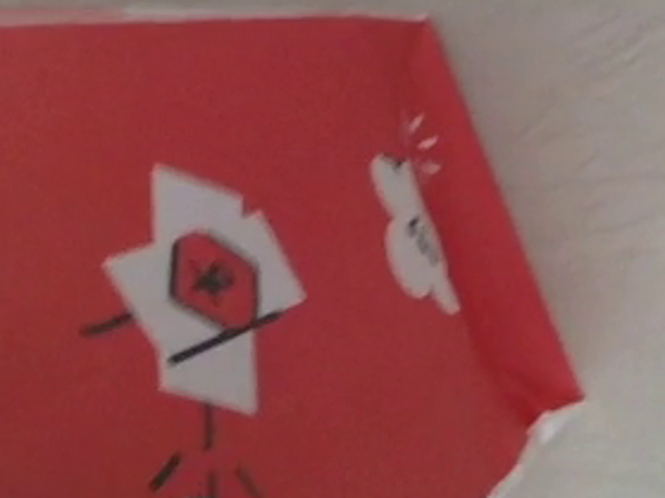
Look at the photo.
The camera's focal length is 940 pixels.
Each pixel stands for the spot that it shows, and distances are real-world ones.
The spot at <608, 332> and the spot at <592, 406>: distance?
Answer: 0.020 metres
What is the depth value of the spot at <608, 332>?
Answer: 0.235 metres
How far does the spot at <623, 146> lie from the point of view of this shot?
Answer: 0.229 metres
